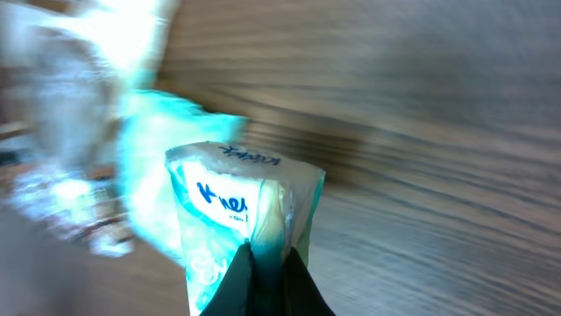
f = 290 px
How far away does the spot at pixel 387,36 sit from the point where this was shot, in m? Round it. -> 0.13m
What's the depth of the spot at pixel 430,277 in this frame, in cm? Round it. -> 14cm
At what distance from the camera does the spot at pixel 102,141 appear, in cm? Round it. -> 20cm
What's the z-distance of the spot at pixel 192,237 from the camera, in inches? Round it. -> 4in
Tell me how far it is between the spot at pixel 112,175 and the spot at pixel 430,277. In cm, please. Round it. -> 21cm
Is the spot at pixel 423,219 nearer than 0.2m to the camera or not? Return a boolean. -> true
